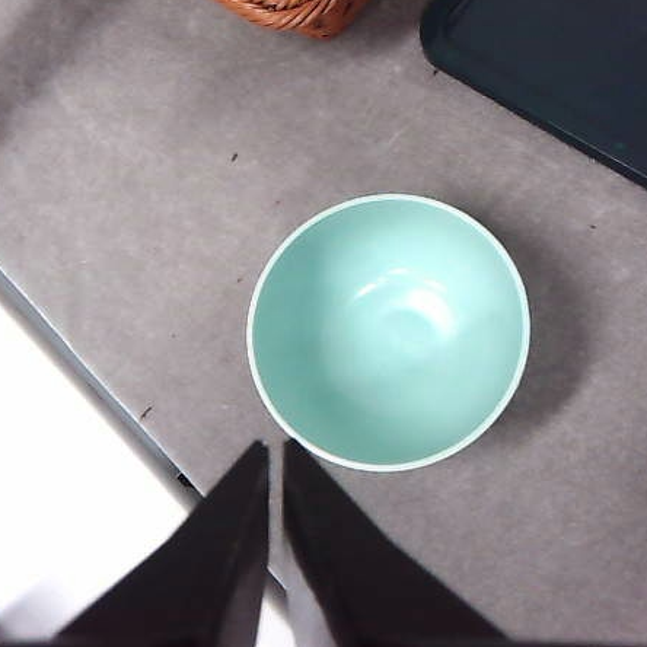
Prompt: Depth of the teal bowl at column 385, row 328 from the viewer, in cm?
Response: Looks like 33.4 cm.

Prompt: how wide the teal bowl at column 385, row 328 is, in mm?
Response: About 119 mm, judging by the image.

